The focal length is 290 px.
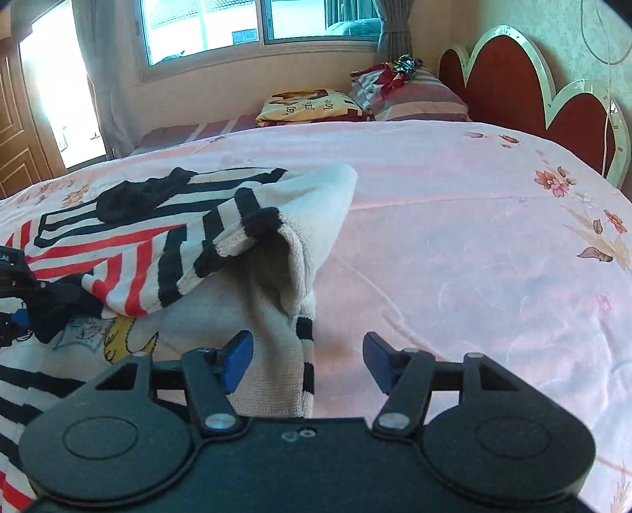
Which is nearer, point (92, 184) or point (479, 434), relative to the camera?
point (479, 434)

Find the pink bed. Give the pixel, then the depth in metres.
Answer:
(454, 221), 0.253 metres

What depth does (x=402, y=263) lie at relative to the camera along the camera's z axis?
0.720ft

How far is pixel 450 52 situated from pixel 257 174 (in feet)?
5.642

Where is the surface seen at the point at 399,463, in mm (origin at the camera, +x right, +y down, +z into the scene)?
(16, 36, 44)

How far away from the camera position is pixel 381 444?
0.162ft

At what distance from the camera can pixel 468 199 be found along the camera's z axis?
0.279 metres

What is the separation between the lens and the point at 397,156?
357 millimetres

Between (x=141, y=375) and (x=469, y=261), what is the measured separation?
23.3 centimetres

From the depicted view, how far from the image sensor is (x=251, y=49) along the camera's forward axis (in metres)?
1.395

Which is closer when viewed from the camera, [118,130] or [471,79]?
[471,79]

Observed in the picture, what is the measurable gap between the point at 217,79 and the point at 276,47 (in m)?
0.412

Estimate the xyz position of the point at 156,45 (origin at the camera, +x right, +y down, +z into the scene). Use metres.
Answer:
(-1.075, -1.547, 1.383)

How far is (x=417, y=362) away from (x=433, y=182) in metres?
0.276

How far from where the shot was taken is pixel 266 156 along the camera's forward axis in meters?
0.376

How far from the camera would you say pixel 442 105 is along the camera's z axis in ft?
3.280

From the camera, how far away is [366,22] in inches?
60.36

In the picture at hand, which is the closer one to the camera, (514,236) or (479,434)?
(479,434)
